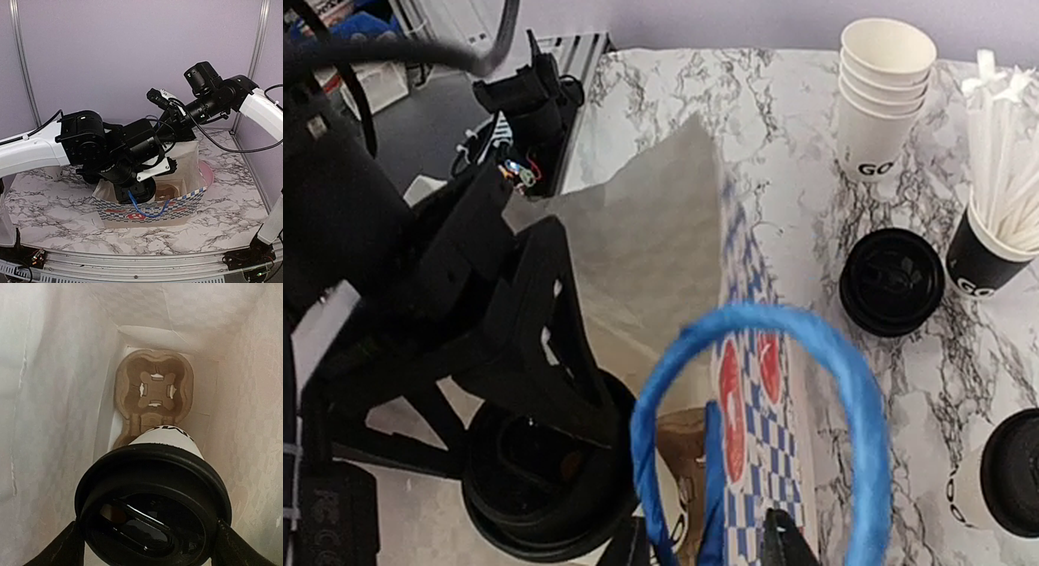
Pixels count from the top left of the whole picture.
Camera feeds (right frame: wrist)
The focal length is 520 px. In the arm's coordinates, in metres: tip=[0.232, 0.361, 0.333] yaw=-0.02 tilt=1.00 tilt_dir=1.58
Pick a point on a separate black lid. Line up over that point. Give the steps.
Separate black lid: pixel (894, 280)
Going straight down, the gripper lands at: (722, 555)
Offset right in the picture ≈ 0.161 m
Offset up in the picture ≈ 0.219 m
Picture right, in the arm's axes = (cos(yaw), sin(yaw)) = (cos(-0.02), sin(-0.02)) = (1.000, -0.020)
Picture up, in the arm's axes = (-sin(yaw), cos(yaw)) = (0.020, 1.000)
Move = offset right × picture right + offset up × picture up = 0.161 × (1.000, -0.020) + 0.219 × (0.020, 1.000) = (0.165, 0.216) m
Target = tip + move = (0.232, 0.361) + (0.165, 0.216) = (0.397, 0.577) m
Distance to move = √(0.165² + 0.216²) = 0.272 m
Lined up already (within 0.02 m)? 0.272 ≥ 0.02, so no
